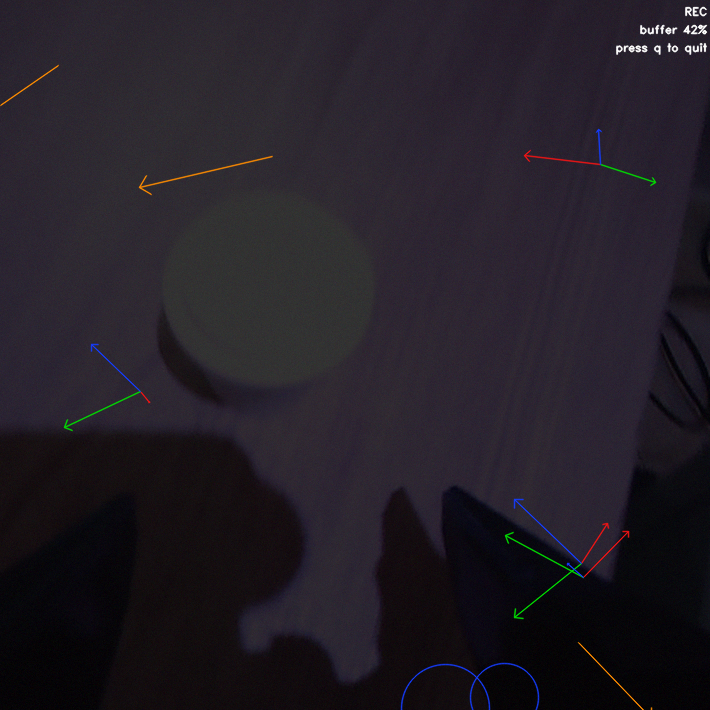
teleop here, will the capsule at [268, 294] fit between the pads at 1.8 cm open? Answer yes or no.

No

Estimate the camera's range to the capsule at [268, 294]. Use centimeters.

13.2 cm

